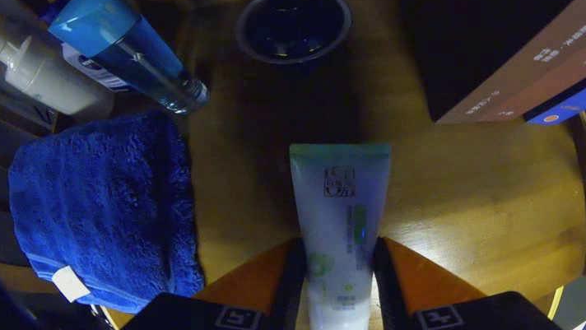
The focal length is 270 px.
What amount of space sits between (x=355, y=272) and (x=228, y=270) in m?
0.098

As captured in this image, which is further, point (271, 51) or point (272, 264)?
point (271, 51)

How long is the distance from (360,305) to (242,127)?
0.153 meters

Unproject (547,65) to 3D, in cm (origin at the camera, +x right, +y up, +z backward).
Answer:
(11.2, 4.8, -7.1)

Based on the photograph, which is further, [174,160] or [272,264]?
[174,160]

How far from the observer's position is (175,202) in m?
0.168

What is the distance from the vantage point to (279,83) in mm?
194

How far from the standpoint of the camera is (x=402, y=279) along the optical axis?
9.3 cm

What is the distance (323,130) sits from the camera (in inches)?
7.20

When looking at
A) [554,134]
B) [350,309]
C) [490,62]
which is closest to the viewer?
[490,62]

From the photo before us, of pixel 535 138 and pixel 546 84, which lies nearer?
pixel 546 84

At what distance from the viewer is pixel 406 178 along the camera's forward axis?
0.551 ft

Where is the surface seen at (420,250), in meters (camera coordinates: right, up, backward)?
(0.082, -0.069, -0.159)

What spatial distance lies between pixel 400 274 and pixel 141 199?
13.8 cm

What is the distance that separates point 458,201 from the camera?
0.158 meters

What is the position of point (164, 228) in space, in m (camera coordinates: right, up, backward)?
(-0.082, -0.047, -0.153)

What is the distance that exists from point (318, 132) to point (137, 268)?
156 mm

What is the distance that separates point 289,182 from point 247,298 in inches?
4.08

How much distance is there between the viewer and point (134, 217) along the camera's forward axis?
132 millimetres

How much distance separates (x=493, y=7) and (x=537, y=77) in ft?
0.161

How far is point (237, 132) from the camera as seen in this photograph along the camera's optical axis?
0.633 ft

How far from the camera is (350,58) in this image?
0.188 m

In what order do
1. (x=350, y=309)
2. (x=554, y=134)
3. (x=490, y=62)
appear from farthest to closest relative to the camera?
(x=554, y=134), (x=350, y=309), (x=490, y=62)
